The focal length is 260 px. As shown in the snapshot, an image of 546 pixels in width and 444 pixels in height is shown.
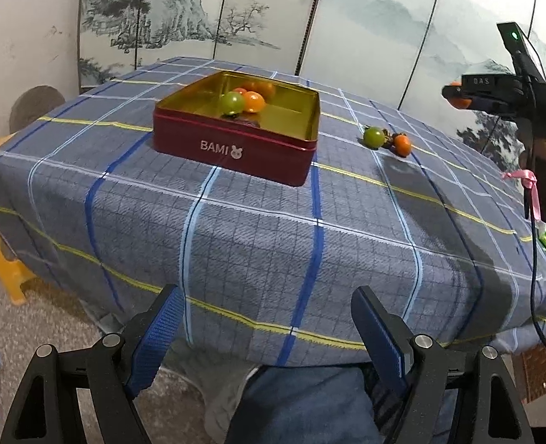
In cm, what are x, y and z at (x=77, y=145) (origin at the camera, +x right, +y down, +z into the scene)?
(-23.9, -9.3, 23.7)

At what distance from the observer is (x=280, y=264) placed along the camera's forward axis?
0.210 meters

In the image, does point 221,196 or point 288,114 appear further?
point 288,114

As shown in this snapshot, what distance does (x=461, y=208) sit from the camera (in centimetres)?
33.1

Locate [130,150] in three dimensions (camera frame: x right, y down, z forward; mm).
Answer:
(-160, -80, 249)

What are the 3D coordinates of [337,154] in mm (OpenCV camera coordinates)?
(92, -95, 346)

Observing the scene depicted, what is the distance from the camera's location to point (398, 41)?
0.812 meters

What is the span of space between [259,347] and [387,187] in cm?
25.0

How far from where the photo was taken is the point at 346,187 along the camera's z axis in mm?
283

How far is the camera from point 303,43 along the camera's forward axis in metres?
0.908

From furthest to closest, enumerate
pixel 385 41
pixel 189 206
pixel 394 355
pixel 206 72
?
pixel 385 41
pixel 206 72
pixel 189 206
pixel 394 355

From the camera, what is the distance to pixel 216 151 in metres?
0.248

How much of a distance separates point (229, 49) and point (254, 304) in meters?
1.284

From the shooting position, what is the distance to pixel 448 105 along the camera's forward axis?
2.975 feet

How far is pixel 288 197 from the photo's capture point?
9.68 inches

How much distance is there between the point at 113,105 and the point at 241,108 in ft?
0.721

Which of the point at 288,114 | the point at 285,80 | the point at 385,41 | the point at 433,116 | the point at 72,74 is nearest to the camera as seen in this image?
the point at 288,114

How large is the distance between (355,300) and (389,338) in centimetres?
3.3

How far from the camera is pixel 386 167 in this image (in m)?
0.357

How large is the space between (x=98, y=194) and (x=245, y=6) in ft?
4.019

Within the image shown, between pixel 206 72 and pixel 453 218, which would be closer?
pixel 453 218

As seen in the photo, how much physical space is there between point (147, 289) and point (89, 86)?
1.817 m

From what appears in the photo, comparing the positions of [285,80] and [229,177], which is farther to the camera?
[285,80]
